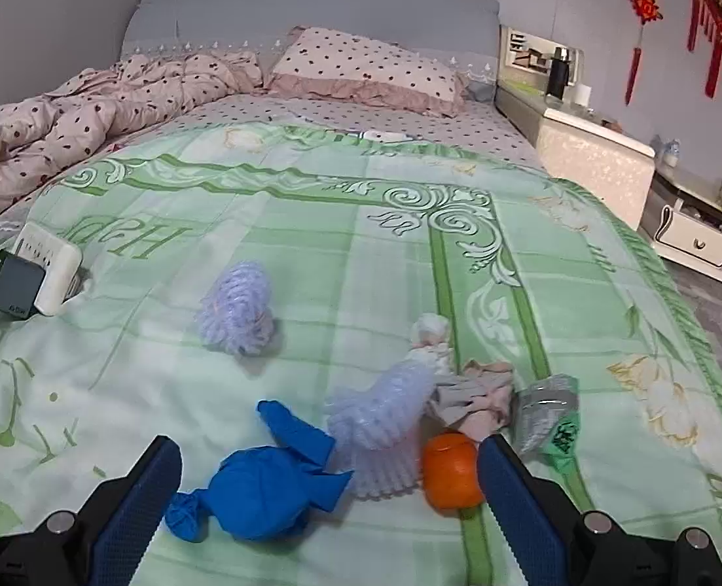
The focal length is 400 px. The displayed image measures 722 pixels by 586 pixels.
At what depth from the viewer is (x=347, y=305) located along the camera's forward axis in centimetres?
36.1

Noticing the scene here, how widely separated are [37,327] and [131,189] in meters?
0.306

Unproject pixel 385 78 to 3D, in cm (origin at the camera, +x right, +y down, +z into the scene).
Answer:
(10.4, -81.9, 137.6)

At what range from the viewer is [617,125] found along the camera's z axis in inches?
43.63

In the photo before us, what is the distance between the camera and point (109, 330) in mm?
296

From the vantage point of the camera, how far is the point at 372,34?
62.94 inches

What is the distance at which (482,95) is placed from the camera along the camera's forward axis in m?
1.662

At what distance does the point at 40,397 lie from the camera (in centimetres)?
22.4

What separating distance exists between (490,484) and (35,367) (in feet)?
1.091

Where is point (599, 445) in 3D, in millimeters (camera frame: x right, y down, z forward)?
(187, 112, 256)

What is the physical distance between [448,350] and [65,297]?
1.205 ft

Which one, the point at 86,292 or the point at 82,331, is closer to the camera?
the point at 82,331

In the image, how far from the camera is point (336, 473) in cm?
20.9

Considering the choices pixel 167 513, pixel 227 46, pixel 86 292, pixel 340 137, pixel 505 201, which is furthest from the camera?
pixel 227 46

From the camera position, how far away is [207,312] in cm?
30.9

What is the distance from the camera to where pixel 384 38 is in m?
1.599

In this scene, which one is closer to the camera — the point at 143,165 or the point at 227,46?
the point at 143,165

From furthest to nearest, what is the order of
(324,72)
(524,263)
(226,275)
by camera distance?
(324,72)
(524,263)
(226,275)

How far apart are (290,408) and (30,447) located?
0.638ft

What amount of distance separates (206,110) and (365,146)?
0.718m

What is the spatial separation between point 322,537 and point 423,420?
0.093 metres

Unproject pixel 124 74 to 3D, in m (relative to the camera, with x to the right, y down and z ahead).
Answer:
(-0.946, -0.936, 1.277)

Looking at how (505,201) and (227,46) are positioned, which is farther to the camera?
(227,46)
